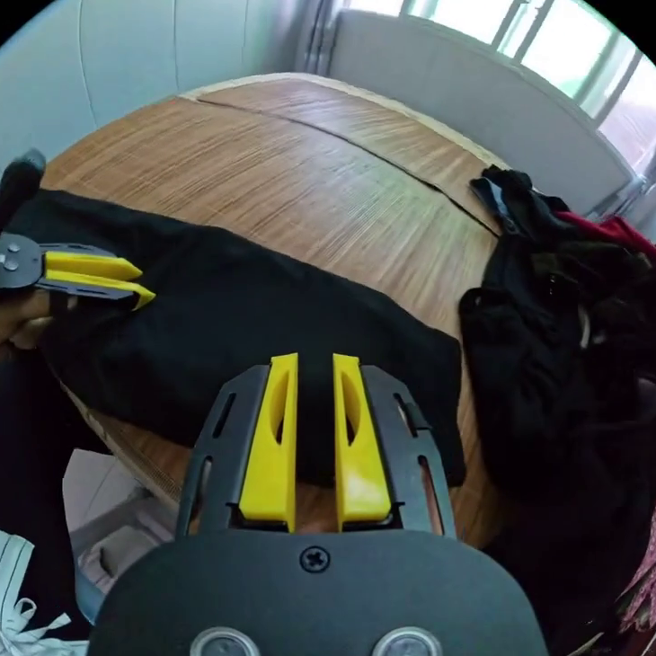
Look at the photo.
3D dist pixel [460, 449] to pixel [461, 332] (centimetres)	19
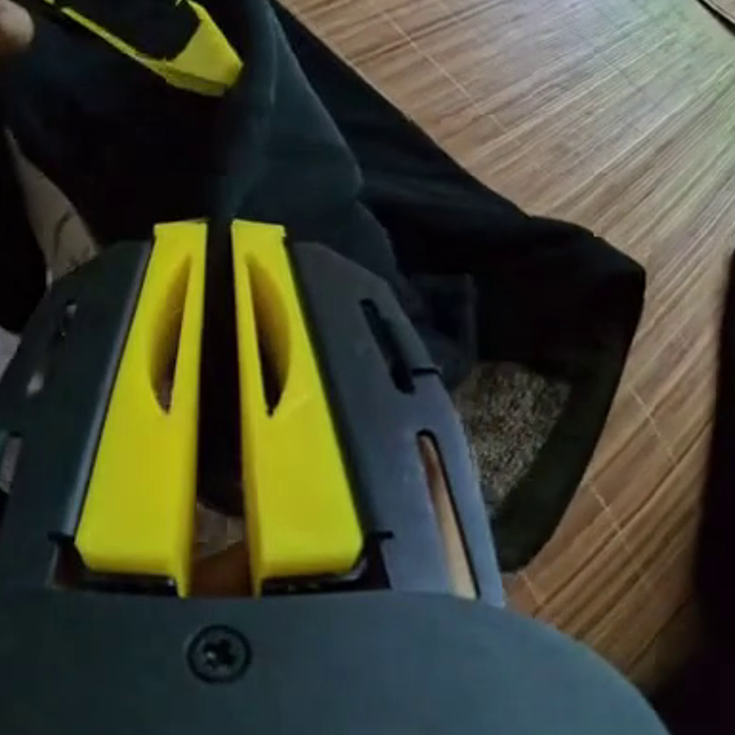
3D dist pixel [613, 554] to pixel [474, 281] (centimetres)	21
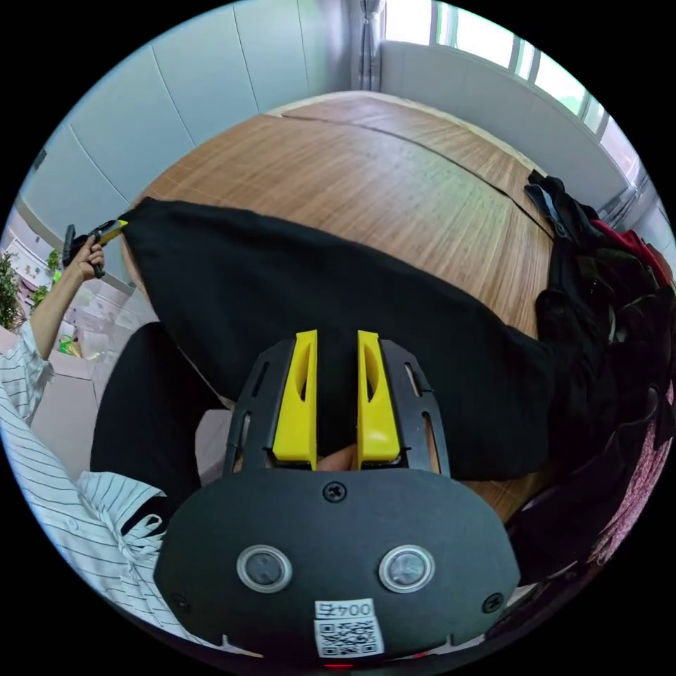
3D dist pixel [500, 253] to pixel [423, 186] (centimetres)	22
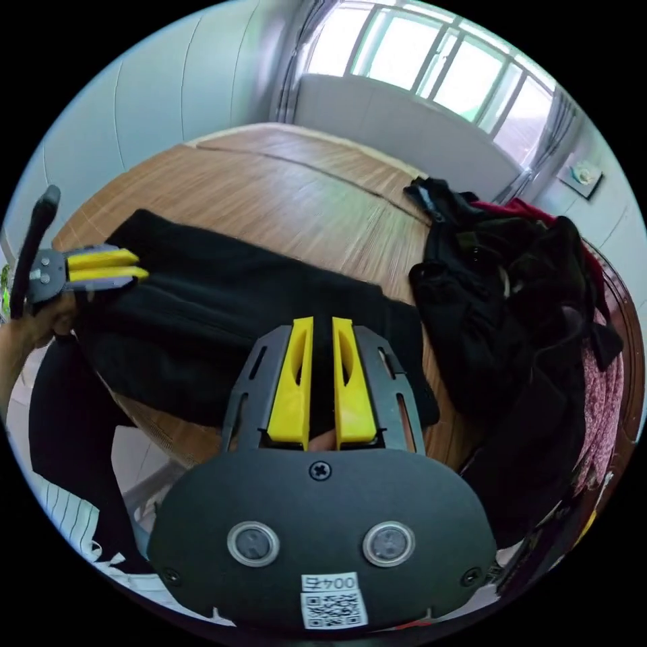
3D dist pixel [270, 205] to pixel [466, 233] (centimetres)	57
